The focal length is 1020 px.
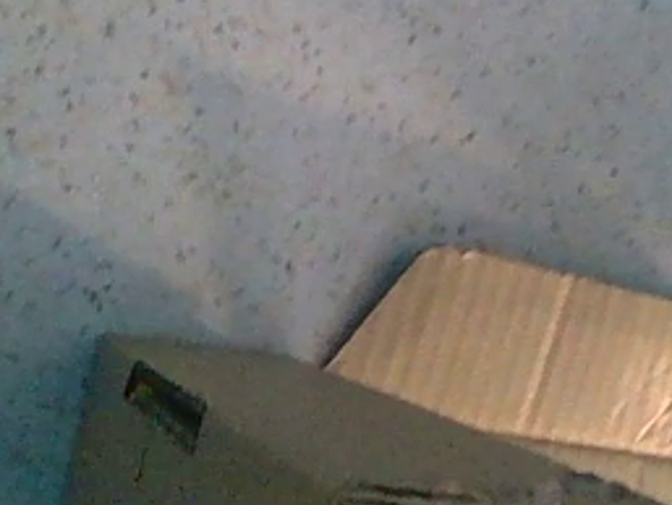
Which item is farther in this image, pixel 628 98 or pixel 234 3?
pixel 628 98

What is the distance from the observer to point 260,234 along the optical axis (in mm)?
260

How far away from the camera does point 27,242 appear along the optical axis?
0.237m

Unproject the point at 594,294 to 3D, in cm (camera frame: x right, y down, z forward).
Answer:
(7.6, 1.2, 29.3)

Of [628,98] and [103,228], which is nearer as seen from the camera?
[103,228]

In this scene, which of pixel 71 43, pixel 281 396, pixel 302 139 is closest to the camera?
pixel 281 396

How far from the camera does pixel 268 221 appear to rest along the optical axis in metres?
0.261

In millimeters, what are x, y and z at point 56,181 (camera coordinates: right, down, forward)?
(-64, -17, 239)

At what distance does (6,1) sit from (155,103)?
40 mm

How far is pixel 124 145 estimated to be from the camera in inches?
9.64

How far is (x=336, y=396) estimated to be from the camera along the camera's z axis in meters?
0.185

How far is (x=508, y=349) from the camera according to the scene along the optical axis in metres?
0.287

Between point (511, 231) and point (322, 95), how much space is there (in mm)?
69

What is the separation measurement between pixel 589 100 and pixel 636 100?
0.018 meters

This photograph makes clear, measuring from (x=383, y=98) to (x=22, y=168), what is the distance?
0.308 feet

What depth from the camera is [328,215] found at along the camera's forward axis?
26.7 centimetres

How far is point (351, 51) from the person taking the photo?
268mm

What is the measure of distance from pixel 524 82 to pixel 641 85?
0.148 feet

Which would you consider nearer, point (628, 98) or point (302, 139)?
point (302, 139)

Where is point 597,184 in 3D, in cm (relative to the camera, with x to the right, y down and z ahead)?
(7.9, -2.1, 30.4)

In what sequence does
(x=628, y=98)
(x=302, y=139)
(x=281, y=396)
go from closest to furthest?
(x=281, y=396) → (x=302, y=139) → (x=628, y=98)

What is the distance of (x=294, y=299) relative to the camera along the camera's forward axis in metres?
0.264

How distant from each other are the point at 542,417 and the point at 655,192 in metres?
0.080
